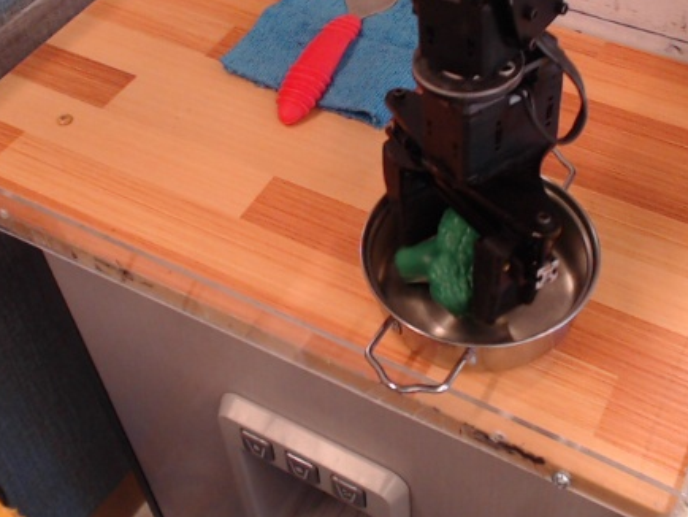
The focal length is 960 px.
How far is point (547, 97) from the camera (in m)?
0.359
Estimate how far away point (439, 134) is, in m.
0.359
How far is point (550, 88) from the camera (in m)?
0.357
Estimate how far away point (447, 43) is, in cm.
32.9
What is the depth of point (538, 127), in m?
0.366
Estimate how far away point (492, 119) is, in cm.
34.7
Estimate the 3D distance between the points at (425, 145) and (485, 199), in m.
0.035
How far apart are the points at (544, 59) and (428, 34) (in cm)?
4.5
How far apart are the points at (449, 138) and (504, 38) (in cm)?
4.5
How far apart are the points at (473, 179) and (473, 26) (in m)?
0.068
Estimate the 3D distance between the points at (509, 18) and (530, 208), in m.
0.074
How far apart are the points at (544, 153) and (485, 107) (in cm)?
4.4
